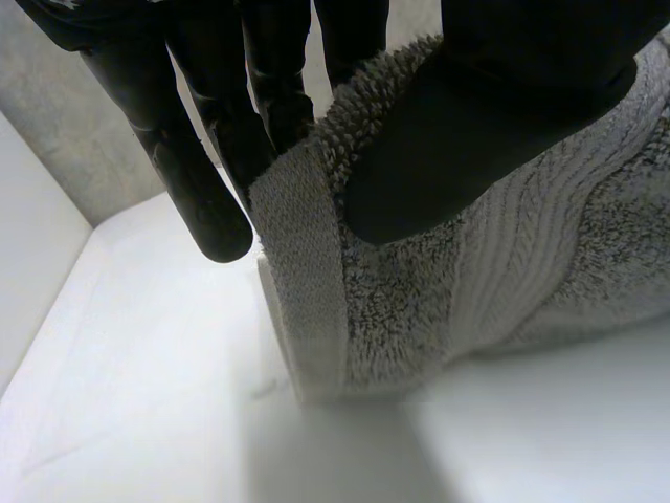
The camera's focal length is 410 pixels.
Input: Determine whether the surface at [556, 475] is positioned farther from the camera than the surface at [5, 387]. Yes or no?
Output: No
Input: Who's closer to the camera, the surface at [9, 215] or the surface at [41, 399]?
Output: The surface at [41, 399]
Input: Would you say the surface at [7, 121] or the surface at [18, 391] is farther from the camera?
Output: The surface at [7, 121]
